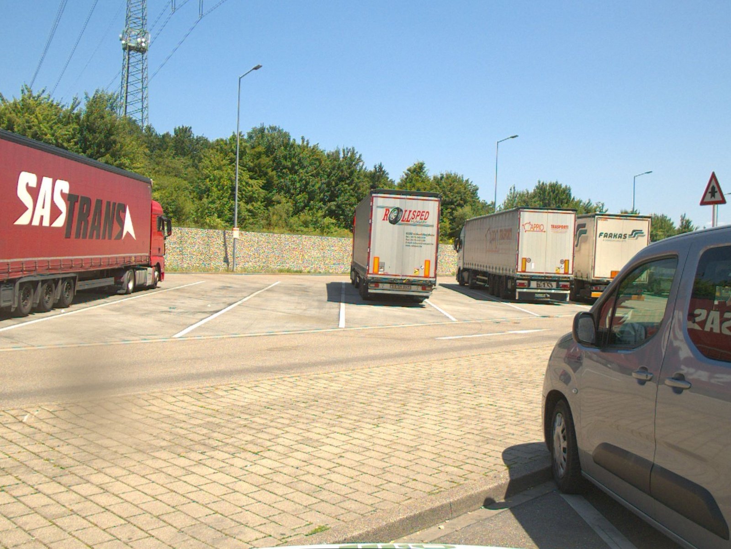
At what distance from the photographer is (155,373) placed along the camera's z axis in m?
10.1

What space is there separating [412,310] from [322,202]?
33452 mm

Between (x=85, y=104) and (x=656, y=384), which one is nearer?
(x=656, y=384)

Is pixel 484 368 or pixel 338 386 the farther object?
pixel 484 368

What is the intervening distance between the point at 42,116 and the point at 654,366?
151ft

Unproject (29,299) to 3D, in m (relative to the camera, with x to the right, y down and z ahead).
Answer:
(-8.11, 0.58, 17.75)

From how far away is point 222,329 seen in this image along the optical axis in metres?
17.1

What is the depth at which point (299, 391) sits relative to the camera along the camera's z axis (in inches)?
324

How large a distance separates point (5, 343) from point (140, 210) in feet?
44.4

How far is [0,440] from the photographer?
562 centimetres

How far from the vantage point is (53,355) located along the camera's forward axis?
1208cm

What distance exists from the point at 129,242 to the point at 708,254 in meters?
23.8

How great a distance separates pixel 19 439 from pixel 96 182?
17277mm

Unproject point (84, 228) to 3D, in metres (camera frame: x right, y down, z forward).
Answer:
(-8.00, -1.26, 20.92)

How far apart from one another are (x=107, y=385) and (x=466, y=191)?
212ft

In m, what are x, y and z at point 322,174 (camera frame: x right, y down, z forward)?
(-3.46, -7.65, 59.05)

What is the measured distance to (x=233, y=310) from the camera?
71.8 feet

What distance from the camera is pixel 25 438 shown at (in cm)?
571

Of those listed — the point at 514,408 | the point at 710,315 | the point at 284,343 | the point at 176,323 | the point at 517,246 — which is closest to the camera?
the point at 710,315

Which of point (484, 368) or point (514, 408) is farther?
point (484, 368)

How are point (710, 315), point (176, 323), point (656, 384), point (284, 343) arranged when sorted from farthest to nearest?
point (176, 323), point (284, 343), point (656, 384), point (710, 315)

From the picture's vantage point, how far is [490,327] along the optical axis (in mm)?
19534

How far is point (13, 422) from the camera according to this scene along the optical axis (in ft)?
20.5
